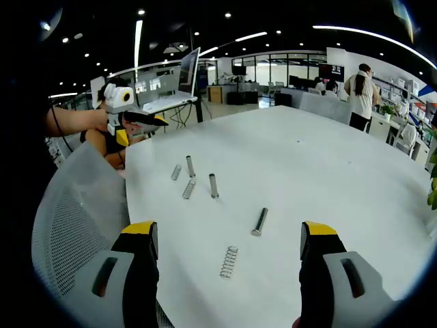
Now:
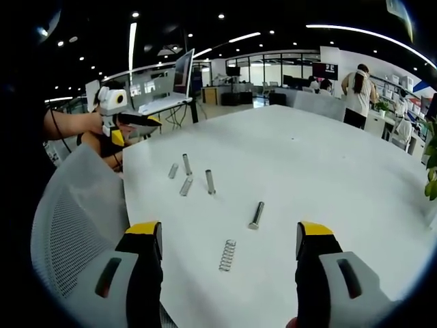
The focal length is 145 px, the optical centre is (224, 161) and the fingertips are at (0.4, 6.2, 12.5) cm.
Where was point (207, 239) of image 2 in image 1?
[209, 244]
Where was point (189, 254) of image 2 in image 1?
[190, 259]
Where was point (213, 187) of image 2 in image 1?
[216, 191]
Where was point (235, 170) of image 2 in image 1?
[239, 173]
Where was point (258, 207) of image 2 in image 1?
[262, 214]
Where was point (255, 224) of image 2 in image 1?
[258, 231]
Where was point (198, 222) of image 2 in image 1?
[200, 226]
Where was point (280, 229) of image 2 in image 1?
[283, 236]
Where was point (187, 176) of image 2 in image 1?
[190, 178]
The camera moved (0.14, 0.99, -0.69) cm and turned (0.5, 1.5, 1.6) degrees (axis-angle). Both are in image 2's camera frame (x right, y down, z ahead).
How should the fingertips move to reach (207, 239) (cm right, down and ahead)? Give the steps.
Same point in image 1: (209, 244)
Lens distortion: too large to triangulate
Estimated depth ≈ 21.4 cm
Right of the camera ≈ -2.8 cm
Down from the camera ≈ 13.0 cm
From the fingertips = (right, down, depth) - fingertips = (-2.8, 13.0, 21.4) - (0.4, 6.2, 12.5) = (-3.2, 6.8, 8.9) cm
If I closed now, would that point be between the fingertips? no
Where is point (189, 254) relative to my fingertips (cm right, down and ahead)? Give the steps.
Same point in image 1: (190, 259)
Lens distortion: too large to triangulate
Estimated depth ≈ 18.9 cm
Right of the camera ≈ -5.5 cm
Down from the camera ≈ 14.7 cm
From the fingertips = (right, down, depth) - fingertips = (-5.5, 14.7, 18.9) - (0.4, 6.2, 12.5) = (-5.9, 8.5, 6.4) cm
If I closed now, would that point be between the fingertips? no
